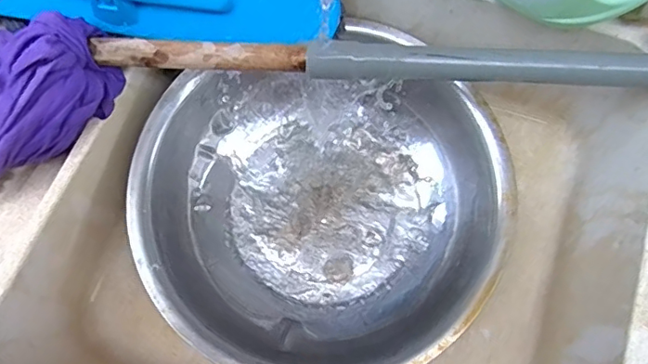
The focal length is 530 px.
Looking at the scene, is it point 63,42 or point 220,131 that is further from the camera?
point 220,131

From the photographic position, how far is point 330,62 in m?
0.514

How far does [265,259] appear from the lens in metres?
0.676

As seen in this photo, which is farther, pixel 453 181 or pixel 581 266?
pixel 453 181

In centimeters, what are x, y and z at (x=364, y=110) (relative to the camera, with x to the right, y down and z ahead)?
(5.4, -9.5, 70.9)

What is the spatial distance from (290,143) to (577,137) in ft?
1.224

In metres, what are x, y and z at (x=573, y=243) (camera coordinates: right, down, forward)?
(0.289, 0.072, 0.612)

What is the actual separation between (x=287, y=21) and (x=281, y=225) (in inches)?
10.25

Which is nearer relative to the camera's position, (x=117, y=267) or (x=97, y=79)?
(x=97, y=79)

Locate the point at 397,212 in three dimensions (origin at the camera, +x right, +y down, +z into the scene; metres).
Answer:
(0.096, 0.039, 0.688)

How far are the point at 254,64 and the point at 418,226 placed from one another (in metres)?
0.299

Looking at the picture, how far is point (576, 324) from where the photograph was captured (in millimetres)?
545

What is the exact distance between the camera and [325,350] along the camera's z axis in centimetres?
61.8

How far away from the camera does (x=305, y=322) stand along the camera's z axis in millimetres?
645

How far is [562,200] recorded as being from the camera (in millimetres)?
671

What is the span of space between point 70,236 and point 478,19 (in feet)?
1.607

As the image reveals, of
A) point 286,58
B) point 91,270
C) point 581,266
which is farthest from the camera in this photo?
point 91,270

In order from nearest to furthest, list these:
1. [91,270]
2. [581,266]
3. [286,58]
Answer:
[286,58], [581,266], [91,270]

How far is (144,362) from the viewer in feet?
2.040

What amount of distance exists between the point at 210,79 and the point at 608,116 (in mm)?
467

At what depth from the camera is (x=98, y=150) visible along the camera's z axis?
1.874 ft

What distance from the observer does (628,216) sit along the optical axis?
51.4cm

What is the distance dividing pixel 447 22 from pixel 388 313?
0.345 metres
